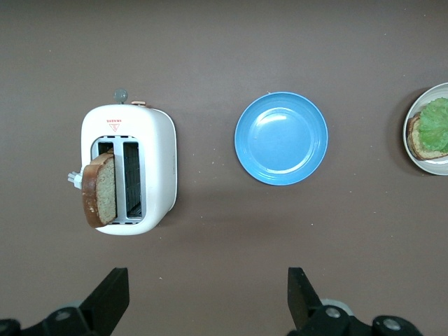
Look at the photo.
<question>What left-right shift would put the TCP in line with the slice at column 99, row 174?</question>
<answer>0.174 m left</answer>
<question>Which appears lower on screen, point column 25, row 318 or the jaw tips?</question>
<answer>point column 25, row 318</answer>
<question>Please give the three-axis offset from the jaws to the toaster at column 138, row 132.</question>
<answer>0.131 m left, 0.100 m up, 0.282 m forward</answer>
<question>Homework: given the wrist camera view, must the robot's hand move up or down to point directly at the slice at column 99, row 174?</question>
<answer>up</answer>
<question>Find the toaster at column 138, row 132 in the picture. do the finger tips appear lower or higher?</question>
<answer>lower</answer>
